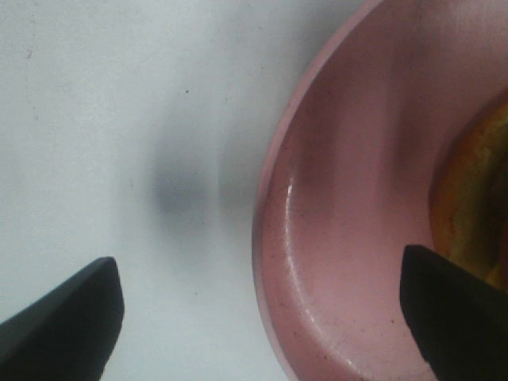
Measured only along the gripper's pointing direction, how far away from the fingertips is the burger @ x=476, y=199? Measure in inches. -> Estimated 1.2 inches.
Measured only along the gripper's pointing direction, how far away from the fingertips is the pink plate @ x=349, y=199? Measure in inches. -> Estimated 1.4 inches.
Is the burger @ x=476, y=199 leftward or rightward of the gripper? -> Right, I think.
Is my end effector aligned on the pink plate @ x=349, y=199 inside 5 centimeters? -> Yes
